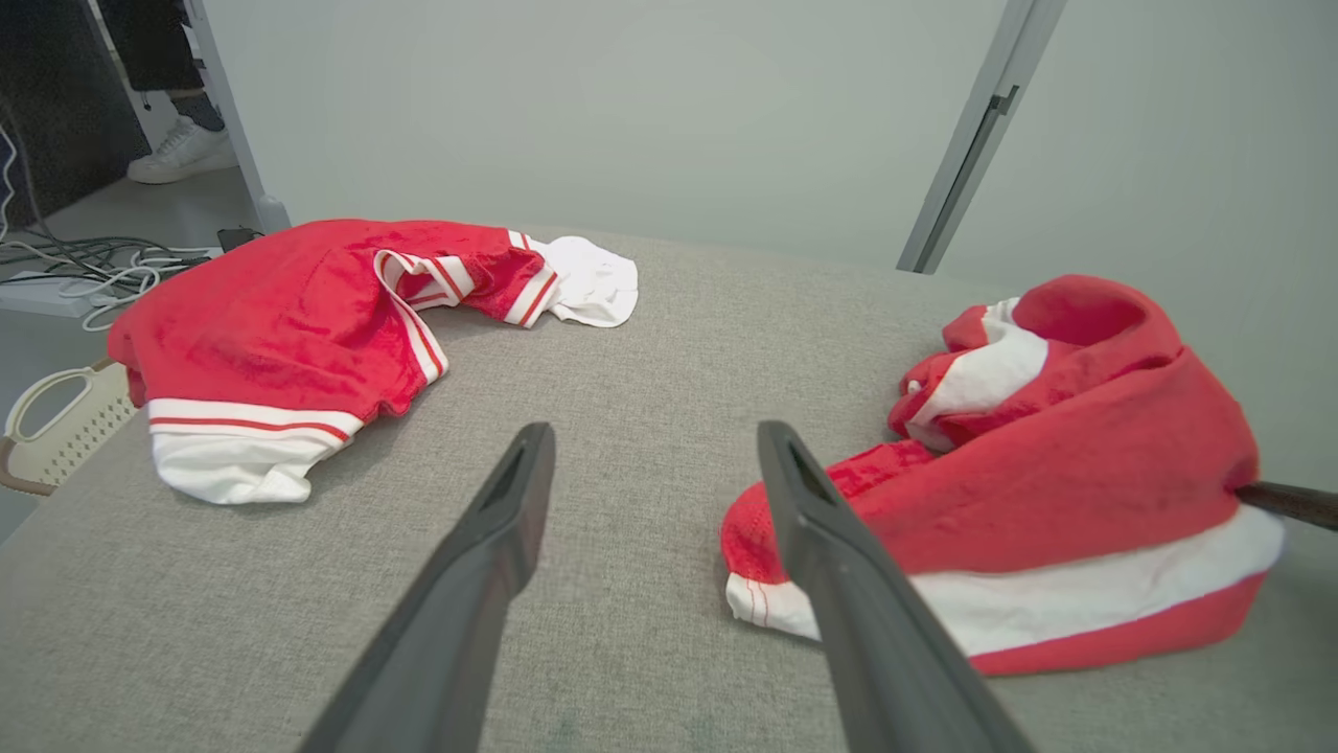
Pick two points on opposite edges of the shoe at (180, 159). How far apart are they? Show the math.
Physical span ≈ 13.4 cm
Endpoints: (172, 127), (185, 178)
Span in pixels = √((185 − 172)² + (178 − 127)²) = 53 px
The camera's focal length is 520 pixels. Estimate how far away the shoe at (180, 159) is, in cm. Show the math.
Depth = focal length × physical span / span in pixels = 520 × 13.4 / 53 = 131.5 cm
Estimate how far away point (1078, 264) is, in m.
0.746
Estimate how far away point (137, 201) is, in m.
1.296
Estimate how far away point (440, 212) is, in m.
0.737
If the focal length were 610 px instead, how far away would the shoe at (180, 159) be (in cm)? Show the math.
Depth = focal length × physical span / span in pixels = 610 × 13.4 / 53 = 154.2 cm
